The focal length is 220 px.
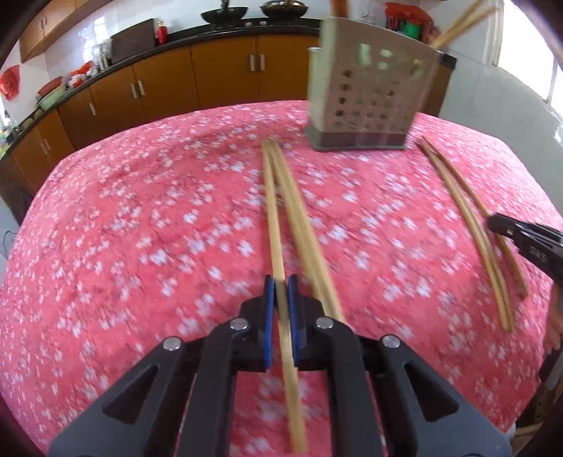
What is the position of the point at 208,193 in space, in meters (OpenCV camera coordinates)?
(-0.059, -0.030, 0.169)

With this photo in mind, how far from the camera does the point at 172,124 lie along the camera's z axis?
0.839 ft

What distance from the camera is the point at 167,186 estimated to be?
176 millimetres

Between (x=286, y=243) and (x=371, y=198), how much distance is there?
0.083 metres

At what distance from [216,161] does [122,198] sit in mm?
102

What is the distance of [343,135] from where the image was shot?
200mm

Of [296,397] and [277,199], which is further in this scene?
[277,199]

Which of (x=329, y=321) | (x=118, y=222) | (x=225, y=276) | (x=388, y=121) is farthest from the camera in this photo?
(x=388, y=121)

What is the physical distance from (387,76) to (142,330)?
0.907 feet

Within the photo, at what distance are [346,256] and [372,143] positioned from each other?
0.149 meters

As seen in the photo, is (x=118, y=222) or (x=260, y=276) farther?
(x=118, y=222)

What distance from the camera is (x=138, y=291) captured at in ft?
0.383

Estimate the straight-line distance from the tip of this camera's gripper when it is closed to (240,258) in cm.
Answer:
3.0

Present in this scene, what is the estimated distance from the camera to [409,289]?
4.73 inches

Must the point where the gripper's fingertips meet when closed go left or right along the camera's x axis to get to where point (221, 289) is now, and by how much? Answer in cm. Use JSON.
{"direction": "left", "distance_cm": 3.5}

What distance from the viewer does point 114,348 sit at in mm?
91

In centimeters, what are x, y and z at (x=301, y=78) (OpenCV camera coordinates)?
(12.4, -90.5, 106.9)

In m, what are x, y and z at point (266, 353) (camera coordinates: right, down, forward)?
(-0.005, 0.042, 0.065)

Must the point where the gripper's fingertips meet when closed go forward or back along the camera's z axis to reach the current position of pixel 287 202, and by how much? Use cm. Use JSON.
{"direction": "forward", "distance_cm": 3.0}

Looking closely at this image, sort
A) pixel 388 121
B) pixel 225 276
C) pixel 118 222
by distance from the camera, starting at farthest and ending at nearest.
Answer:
pixel 388 121
pixel 118 222
pixel 225 276

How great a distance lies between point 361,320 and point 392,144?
206 mm

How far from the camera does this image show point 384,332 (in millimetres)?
105

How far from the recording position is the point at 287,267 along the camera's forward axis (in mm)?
132

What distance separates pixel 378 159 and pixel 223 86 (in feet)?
3.966

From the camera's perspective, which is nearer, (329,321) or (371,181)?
(329,321)

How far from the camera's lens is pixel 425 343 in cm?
9.8

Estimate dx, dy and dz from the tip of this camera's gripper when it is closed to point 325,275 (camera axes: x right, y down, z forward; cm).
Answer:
(2.7, -0.8, -0.7)
